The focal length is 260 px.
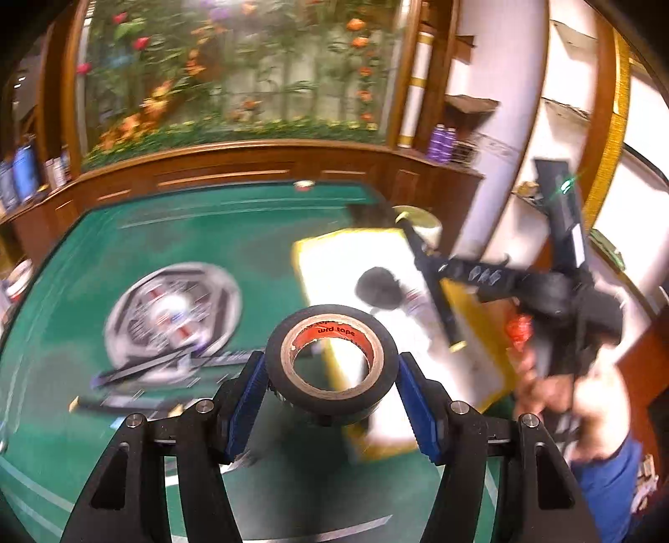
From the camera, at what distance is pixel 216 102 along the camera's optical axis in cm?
91.4

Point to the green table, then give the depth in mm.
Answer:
(209, 251), 377 mm

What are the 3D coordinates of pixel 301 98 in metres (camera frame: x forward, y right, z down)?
(1.040, -0.149, -0.963)

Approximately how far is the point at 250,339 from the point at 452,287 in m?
0.265

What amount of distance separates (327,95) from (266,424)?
1.411 metres

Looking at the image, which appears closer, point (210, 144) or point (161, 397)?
point (161, 397)

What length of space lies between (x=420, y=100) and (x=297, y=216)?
134.0cm

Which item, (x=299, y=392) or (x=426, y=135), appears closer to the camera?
(x=299, y=392)

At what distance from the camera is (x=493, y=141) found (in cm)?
113.3

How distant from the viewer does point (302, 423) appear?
0.692 ft

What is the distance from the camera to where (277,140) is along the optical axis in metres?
1.084

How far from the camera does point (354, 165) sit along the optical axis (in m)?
1.257

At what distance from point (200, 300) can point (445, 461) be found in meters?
0.316

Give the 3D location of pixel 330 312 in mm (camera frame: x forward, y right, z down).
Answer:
(132, 0, 13)

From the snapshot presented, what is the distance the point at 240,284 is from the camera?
13.08 inches

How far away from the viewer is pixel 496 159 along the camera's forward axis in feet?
3.789

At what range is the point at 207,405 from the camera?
0.075 m

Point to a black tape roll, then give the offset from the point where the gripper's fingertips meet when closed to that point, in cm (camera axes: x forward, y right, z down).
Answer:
[331, 366], offset (9.0, 0.1, 3.4)

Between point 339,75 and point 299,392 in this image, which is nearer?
point 299,392
